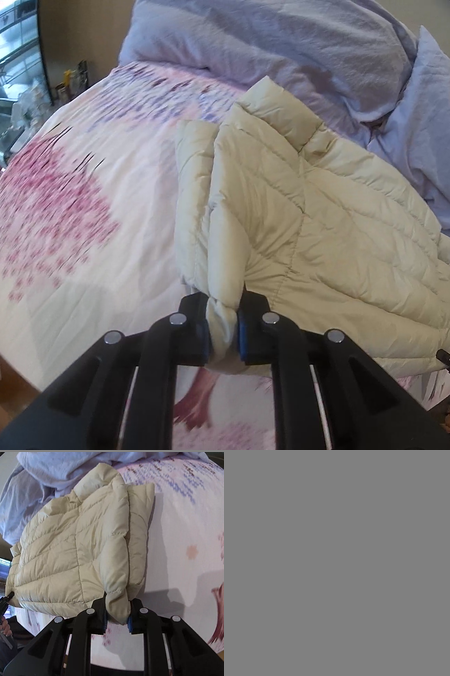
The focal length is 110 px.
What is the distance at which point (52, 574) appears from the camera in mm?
159

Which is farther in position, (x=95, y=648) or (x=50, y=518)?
(x=50, y=518)

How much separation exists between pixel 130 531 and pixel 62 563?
0.113 metres

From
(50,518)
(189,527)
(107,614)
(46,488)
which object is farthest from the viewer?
(46,488)

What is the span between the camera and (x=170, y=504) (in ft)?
0.428

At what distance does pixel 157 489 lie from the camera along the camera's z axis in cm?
14.4

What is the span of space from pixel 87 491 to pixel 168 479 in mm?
164

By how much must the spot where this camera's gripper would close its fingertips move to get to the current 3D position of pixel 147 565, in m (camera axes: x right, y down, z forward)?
(0.039, -0.035, 0.005)

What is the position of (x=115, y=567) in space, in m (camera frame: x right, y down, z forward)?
(0.003, 0.003, 0.089)

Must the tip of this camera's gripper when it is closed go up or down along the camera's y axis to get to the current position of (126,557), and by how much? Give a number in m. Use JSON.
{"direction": "up", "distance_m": 0.042}

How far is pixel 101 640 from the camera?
141mm

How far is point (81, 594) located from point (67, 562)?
0.053 m

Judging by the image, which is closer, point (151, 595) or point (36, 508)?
point (151, 595)

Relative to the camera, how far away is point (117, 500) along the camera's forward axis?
11.2 centimetres

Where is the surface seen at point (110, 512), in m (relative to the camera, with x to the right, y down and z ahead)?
(-0.002, -0.059, 0.114)

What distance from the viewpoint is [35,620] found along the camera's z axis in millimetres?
246

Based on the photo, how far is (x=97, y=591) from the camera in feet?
0.409

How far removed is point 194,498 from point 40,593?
0.313m

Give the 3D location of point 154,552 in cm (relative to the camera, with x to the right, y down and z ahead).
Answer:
(5.6, -1.5, 13.2)

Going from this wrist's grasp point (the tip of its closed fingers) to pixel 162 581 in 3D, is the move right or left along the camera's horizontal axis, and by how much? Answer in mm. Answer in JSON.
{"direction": "right", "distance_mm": 55}

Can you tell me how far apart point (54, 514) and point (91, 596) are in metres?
0.196

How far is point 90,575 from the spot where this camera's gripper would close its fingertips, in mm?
42

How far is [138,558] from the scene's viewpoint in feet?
0.337

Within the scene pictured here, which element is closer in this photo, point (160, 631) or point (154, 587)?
point (160, 631)

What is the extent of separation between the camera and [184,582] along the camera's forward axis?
0.107 m

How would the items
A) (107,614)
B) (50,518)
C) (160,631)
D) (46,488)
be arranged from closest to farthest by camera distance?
(160,631), (107,614), (50,518), (46,488)

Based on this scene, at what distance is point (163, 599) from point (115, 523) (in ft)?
0.346
